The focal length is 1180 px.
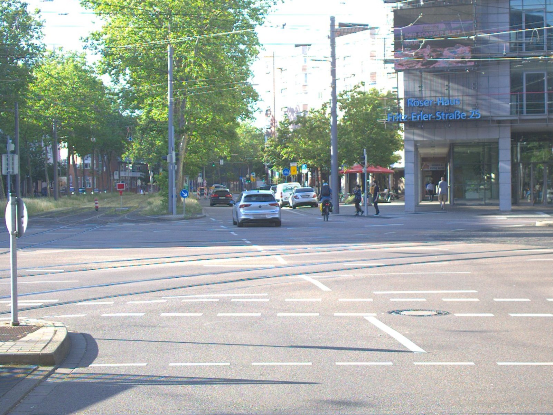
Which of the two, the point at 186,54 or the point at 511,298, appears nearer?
the point at 511,298

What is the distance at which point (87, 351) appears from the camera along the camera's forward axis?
11.3 meters

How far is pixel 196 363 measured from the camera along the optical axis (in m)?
10.5

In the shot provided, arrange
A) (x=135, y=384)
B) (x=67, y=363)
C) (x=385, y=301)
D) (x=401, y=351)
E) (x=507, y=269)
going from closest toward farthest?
(x=135, y=384) < (x=67, y=363) < (x=401, y=351) < (x=385, y=301) < (x=507, y=269)

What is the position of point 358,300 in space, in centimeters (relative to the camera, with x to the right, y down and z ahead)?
(111, 125, 1604)

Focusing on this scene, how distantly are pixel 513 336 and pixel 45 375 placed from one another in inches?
198

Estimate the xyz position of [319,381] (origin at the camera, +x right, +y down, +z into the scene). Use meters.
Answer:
(0.34, 1.37, 9.43)

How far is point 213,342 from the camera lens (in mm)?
11724

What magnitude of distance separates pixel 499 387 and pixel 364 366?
5.04 ft

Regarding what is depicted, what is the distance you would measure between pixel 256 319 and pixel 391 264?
1002 cm

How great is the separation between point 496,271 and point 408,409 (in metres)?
12.7

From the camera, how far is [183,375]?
9827 millimetres

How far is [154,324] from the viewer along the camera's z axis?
13.4 metres

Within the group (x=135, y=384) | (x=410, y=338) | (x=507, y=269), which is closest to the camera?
(x=135, y=384)

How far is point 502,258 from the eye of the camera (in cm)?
2497

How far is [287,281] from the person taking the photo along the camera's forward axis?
777 inches

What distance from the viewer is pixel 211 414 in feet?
26.6

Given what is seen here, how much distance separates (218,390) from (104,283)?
10.6 meters

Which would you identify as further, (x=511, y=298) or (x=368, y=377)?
(x=511, y=298)

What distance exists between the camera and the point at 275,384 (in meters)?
9.24

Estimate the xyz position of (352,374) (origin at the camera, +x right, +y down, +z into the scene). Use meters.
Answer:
(0.63, 1.36, 9.77)

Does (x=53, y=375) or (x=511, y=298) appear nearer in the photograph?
(x=53, y=375)

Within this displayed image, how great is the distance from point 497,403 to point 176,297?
28.9 ft
